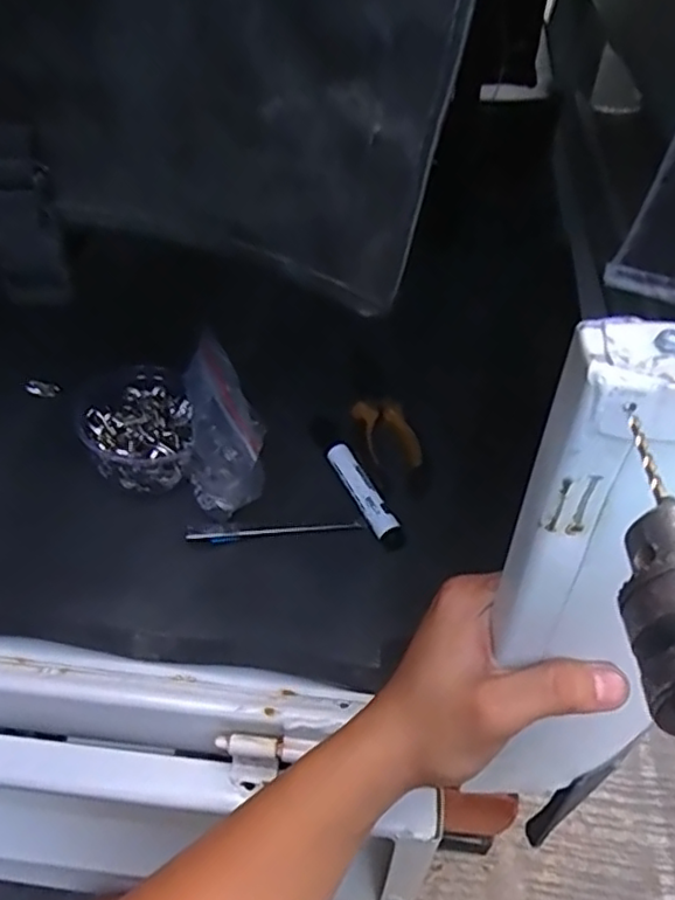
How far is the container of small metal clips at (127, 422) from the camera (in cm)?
49.9
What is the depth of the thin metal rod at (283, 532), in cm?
48.1
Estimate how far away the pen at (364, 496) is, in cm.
50.1
